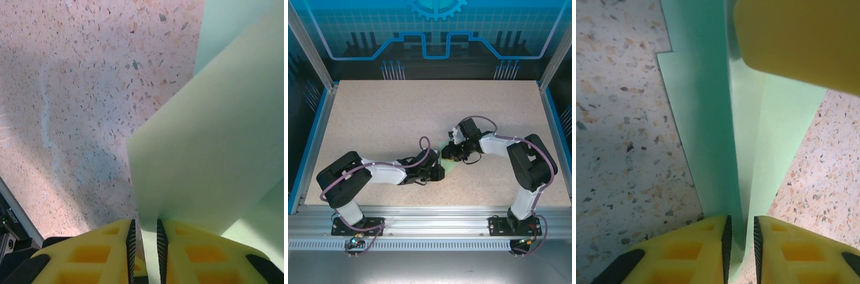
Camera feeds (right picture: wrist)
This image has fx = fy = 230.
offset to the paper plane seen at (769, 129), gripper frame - right 1.2 cm, up 2.9 cm and forward 3.1 cm
